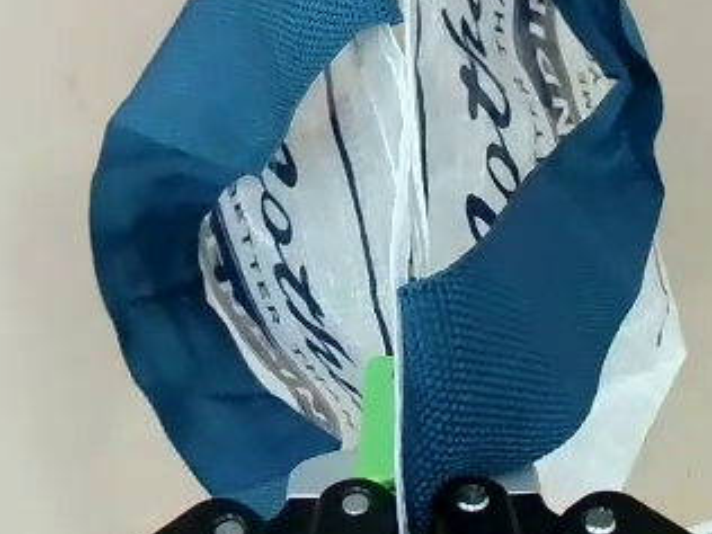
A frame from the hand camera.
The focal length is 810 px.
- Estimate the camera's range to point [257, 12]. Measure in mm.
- I'd say 131 millimeters.
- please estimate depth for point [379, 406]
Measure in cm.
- I'd say 13.6 centimeters.
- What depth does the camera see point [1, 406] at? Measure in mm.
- Maybe 554 millimeters.
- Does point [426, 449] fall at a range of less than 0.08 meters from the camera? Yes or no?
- no
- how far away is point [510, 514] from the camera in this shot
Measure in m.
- Roughly 0.113 meters.
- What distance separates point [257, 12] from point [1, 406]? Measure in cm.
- They're about 50.9 centimeters apart.
